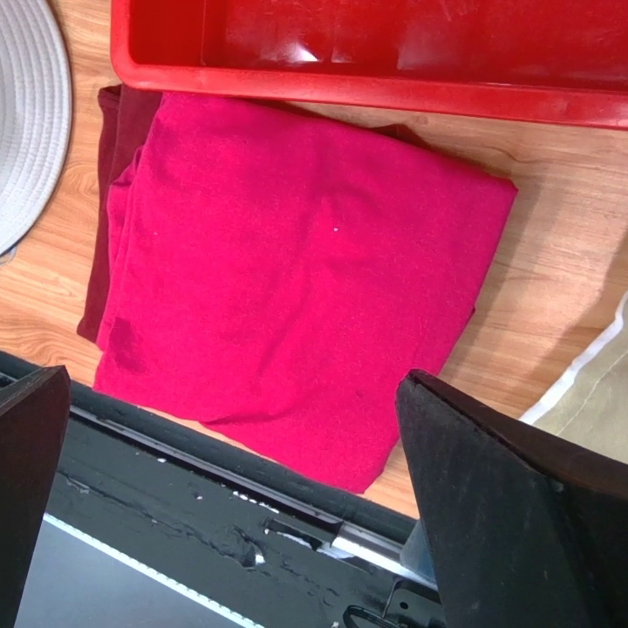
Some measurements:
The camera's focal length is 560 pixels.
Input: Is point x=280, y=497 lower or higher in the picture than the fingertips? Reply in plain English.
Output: In the picture, point x=280, y=497 appears lower than the fingertips.
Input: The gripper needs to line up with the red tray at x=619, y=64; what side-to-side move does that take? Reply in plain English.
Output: The left-right offset of the red tray with respect to the end effector is 19.4 centimeters right.
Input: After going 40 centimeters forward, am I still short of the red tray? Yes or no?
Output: no
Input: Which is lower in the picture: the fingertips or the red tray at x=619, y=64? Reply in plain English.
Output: The fingertips are lower in the picture.
